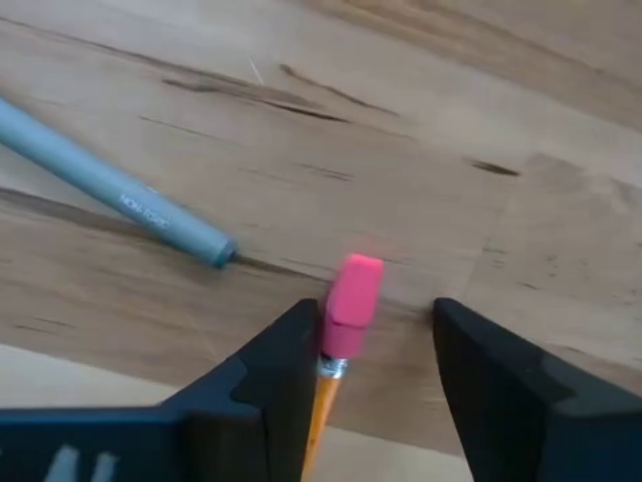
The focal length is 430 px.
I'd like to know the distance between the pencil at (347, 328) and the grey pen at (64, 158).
Roughly 7.2 cm
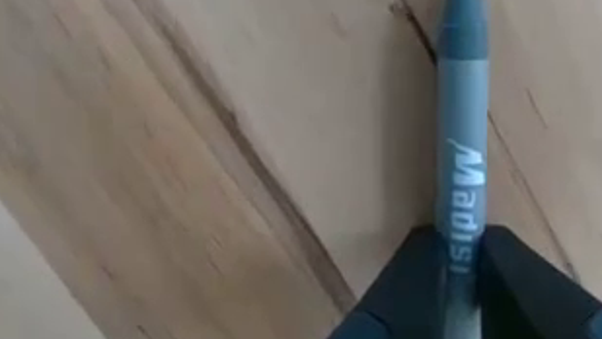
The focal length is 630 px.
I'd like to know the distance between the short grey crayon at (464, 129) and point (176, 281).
Roughly 5.5 cm
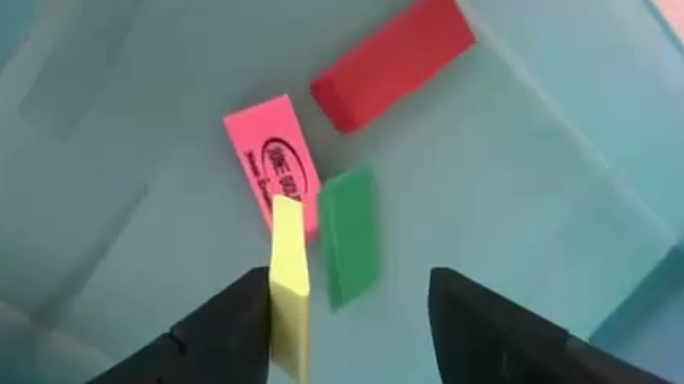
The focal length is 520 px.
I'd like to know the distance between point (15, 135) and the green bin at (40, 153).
Roughly 0.9 cm
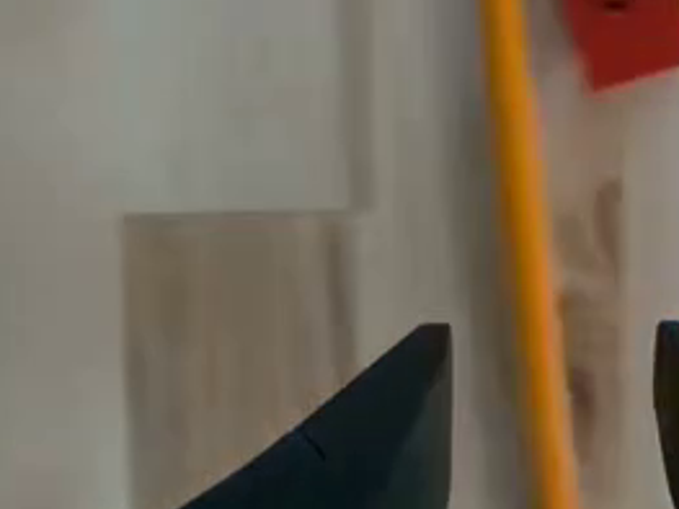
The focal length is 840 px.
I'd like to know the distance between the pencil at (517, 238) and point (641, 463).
Roughly 4.6 cm
